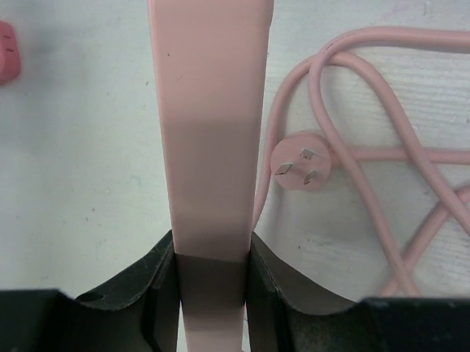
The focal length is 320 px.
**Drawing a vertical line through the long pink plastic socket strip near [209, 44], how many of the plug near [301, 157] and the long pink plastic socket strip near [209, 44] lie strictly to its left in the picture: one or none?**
None

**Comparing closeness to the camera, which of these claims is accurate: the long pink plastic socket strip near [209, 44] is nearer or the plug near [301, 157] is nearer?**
The long pink plastic socket strip is nearer

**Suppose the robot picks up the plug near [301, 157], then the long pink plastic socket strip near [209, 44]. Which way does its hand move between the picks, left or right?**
Left

